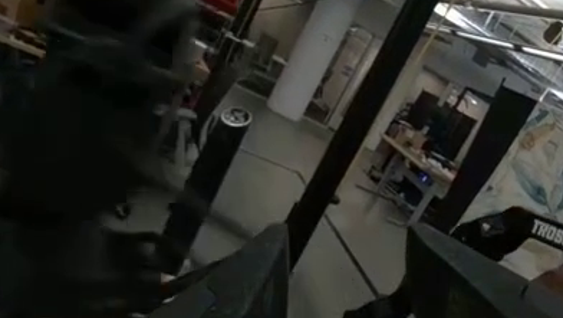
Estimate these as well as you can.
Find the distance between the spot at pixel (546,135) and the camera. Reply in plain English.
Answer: 266 cm, roughly.
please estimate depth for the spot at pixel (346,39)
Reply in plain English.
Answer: Estimated at 559 cm.
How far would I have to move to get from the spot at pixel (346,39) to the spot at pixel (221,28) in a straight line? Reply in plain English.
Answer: Close to 214 cm.
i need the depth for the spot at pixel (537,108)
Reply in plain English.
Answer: Maybe 278 cm.
